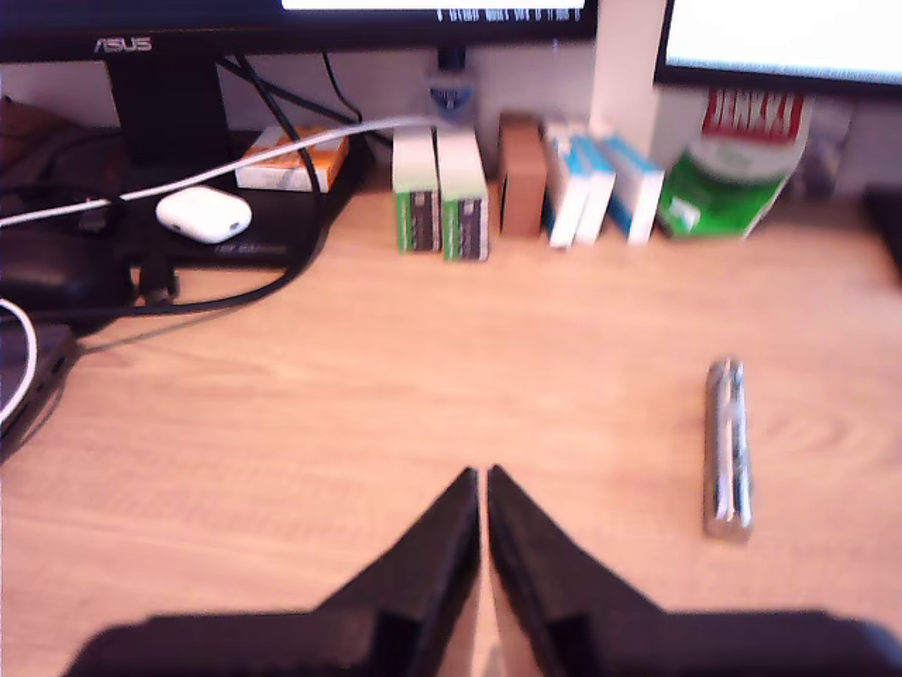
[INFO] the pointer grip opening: 18 millimetres.
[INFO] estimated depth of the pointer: 275 millimetres.
